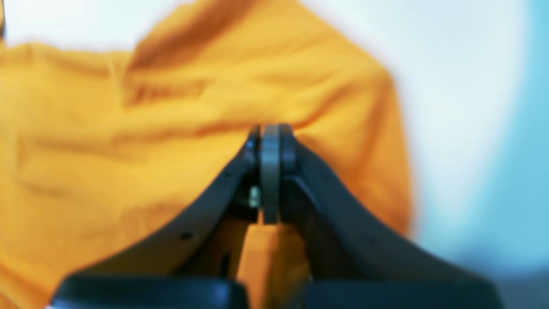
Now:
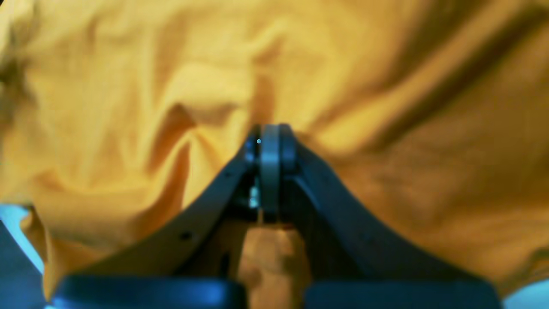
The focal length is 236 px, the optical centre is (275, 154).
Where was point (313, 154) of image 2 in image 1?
on the gripper
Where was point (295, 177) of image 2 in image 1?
on the gripper
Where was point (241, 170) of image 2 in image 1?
on the gripper
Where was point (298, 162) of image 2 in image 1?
on the gripper
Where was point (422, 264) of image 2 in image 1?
on the gripper
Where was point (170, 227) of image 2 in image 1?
on the gripper
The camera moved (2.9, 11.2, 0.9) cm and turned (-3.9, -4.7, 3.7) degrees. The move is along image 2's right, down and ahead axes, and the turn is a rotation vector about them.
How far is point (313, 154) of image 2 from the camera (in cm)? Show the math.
Same point in image 1: it moves with the camera, so can't triangulate
Depth ≈ 9.5 cm
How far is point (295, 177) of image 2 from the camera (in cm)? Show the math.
Same point in image 1: it moves with the camera, so can't triangulate
Depth ≈ 8.8 cm
